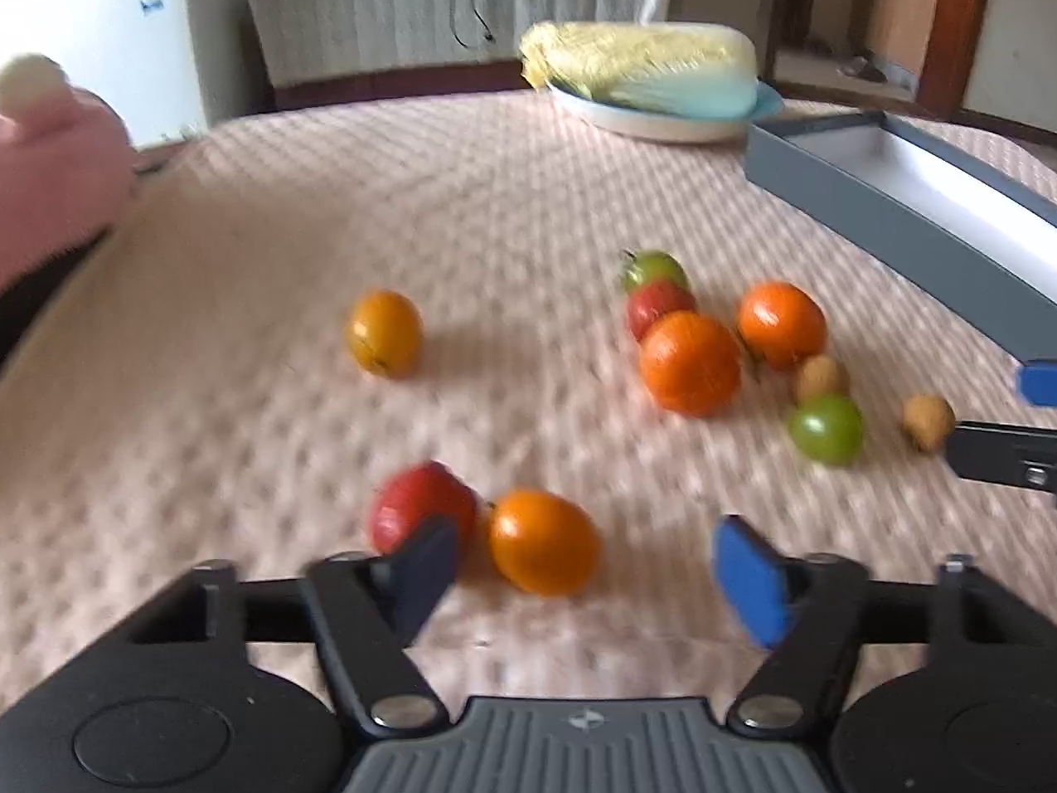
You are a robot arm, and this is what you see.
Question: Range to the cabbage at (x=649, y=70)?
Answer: 17.7 in

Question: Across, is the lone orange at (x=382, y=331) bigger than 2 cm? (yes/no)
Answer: yes

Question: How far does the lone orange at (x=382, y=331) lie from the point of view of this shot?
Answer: 9.3 in

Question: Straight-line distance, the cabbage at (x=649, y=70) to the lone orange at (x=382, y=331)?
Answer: 13.4 in

